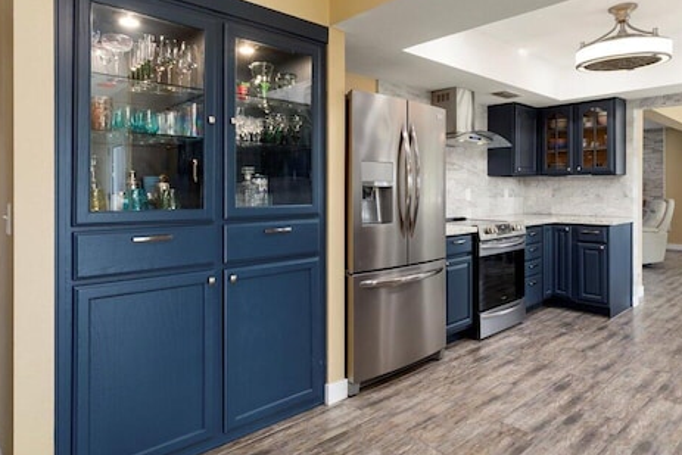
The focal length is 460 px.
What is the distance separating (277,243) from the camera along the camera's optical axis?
2.47 metres

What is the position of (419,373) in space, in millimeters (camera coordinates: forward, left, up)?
(3237, -537, -995)

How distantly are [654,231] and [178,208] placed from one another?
25.3 feet

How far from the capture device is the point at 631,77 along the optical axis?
442 centimetres

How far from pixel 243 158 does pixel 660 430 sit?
2.58m

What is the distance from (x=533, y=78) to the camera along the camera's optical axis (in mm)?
4484

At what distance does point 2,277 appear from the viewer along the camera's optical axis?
6.63 ft

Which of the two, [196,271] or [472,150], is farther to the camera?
[472,150]

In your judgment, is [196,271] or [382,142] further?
[382,142]

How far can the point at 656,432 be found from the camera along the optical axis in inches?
95.3

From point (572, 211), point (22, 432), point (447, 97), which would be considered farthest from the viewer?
point (572, 211)

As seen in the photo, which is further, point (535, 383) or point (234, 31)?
point (535, 383)

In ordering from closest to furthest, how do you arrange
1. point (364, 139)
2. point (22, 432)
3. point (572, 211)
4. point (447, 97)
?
point (22, 432), point (364, 139), point (447, 97), point (572, 211)

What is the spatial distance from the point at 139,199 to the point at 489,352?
2763 millimetres

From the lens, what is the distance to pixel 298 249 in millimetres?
2573

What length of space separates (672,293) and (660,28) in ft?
10.9

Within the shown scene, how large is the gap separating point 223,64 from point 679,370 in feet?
11.6

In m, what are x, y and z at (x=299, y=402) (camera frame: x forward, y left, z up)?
(2.64, 0.23, -0.97)

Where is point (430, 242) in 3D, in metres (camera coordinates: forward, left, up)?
(3.27, -0.63, -0.10)

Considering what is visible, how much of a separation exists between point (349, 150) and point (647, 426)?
86.5 inches

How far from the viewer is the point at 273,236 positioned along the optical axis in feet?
8.03

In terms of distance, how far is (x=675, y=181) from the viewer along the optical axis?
372 inches

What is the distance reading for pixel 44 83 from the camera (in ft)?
5.69
